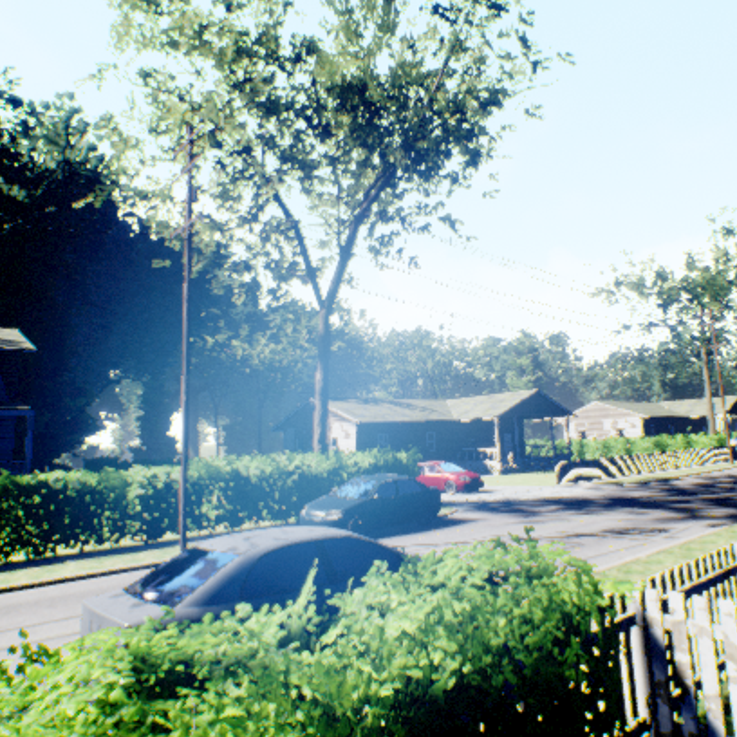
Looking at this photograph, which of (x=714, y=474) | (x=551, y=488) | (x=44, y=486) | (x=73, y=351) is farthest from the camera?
(x=73, y=351)

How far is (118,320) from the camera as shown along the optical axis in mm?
57496

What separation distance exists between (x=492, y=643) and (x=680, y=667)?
2729mm

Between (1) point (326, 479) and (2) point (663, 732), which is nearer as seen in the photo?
(2) point (663, 732)

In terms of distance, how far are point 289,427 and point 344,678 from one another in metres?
48.3

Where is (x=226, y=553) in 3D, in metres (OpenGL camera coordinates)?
(-1.48, -1.96, -6.37)

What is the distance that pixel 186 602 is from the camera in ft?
18.9

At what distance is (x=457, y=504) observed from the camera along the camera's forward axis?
23.9 metres

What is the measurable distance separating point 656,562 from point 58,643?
1030cm

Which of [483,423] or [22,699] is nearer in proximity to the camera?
[22,699]

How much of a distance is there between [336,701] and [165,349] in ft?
206

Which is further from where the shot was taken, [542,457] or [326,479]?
[542,457]

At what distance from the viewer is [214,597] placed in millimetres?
5863

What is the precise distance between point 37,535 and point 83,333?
48224 millimetres

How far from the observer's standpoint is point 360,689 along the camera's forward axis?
7.73 feet

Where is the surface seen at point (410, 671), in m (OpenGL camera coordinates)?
(0.18, -1.23, -2.40)

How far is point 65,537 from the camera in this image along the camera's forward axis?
1661 cm

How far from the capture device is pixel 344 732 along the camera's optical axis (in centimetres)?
217

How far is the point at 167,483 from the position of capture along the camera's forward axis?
1856 centimetres

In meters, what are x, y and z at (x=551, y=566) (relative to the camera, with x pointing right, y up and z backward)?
(1.26, -1.34, -3.90)

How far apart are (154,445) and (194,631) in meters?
77.0

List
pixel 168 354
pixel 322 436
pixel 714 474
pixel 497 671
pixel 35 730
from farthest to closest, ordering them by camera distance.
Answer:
pixel 168 354 → pixel 714 474 → pixel 322 436 → pixel 497 671 → pixel 35 730

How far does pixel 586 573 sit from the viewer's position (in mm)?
3480
